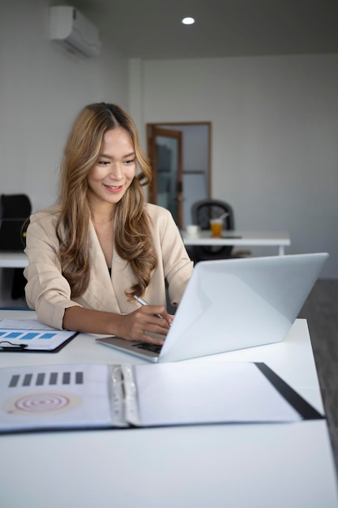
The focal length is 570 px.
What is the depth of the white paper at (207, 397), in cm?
78.8
